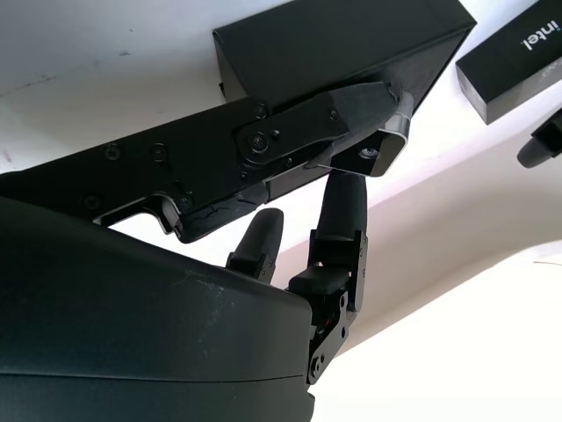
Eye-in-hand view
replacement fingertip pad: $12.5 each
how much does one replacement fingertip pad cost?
one replacement fingertip pad costs $12.5.
Let me check the distance from the box at (x=334, y=45) to the point at (x=518, y=52).
approx 18.2 cm
Quick one: depth of the point at (x=518, y=52)?
It's roughly 22.5 cm from the lens.
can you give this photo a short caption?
robotic fingers reaching by a dark box
How far into the scene is the surface at (x=448, y=211), counting from the camera?
107.4 cm from the camera.
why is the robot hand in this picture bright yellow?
it isn't yellow, the robot hand is black.
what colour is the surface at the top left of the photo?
white or pale grey
Estimate the camera's range to the surface at (x=67, y=176).
Somewhere near 6.9 cm.
